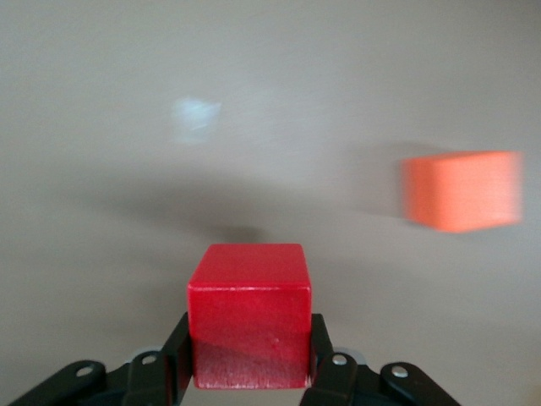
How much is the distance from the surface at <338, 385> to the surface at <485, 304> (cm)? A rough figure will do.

24

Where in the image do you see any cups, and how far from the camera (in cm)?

no cups in view

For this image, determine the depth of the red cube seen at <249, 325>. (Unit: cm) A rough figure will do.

14

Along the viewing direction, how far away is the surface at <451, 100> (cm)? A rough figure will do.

24

